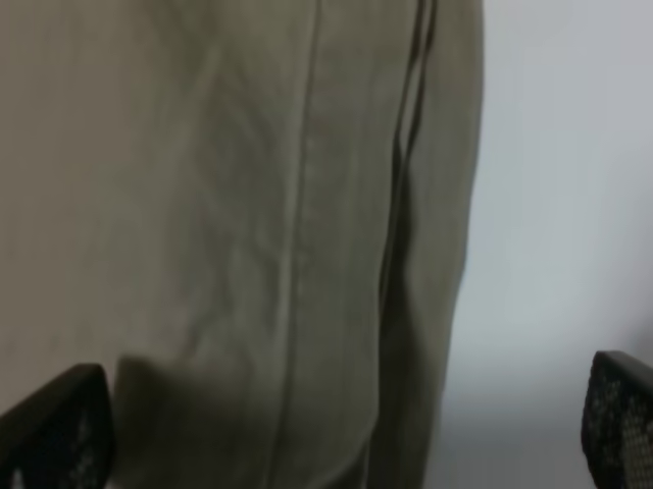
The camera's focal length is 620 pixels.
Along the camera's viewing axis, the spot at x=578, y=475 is 17.5 centimeters out.
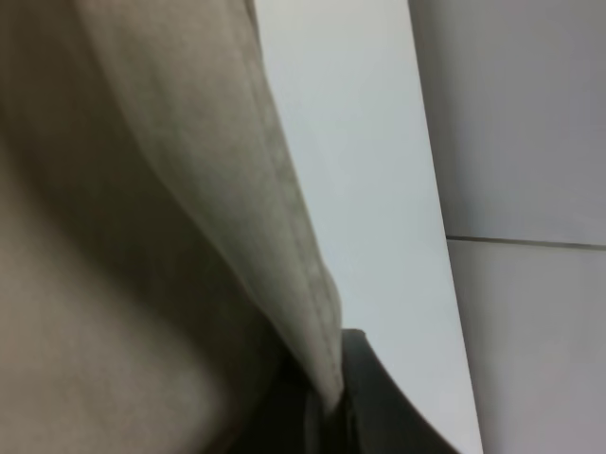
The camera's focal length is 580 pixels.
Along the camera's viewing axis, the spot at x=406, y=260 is 31.6 centimeters out.
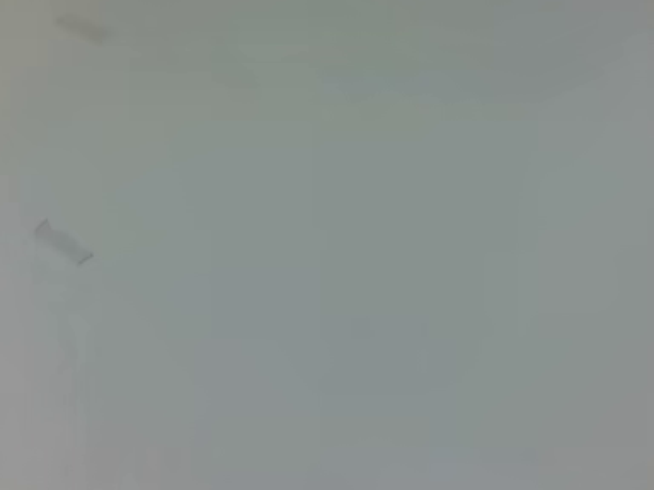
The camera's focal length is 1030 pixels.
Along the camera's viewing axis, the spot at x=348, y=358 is 43.4 centimeters out.
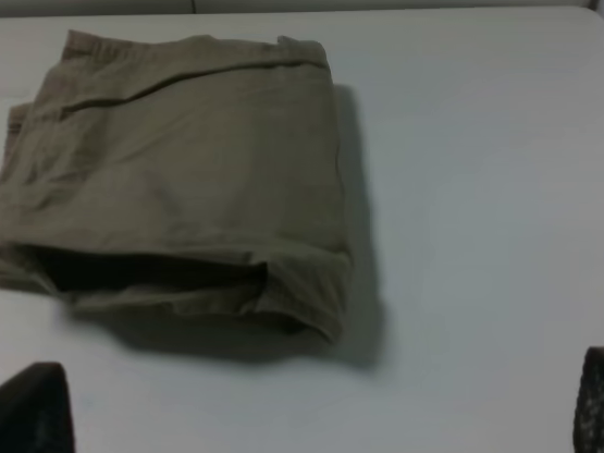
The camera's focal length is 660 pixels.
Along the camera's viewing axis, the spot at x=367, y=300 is 44.8 centimeters out.
